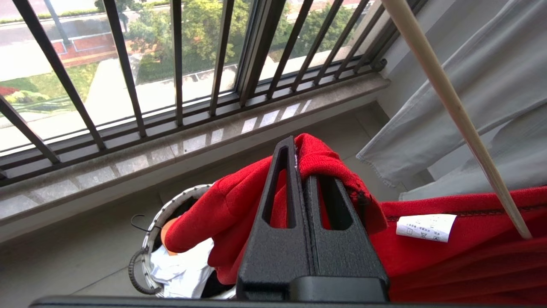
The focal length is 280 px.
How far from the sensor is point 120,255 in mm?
1093

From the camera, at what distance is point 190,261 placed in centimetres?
82.3

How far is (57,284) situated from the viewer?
98.9 centimetres

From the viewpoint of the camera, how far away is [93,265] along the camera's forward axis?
3.438ft

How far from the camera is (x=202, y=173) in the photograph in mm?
1312

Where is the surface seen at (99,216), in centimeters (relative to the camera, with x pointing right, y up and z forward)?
(-70.0, -24.4, 111.1)

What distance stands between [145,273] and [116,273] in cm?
39.5

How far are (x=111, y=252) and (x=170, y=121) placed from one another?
0.573m

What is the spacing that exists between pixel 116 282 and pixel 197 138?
24.78 inches

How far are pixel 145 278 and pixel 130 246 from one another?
0.402 m

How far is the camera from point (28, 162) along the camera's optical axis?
2.723 feet

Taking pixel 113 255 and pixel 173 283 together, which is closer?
pixel 173 283

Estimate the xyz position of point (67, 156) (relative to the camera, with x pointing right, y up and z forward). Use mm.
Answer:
(-650, -5, 869)

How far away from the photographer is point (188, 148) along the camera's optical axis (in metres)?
1.060

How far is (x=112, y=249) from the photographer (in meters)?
1.088

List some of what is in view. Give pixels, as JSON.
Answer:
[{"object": "laundry basket", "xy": [151, 232]}]

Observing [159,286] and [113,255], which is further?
[113,255]
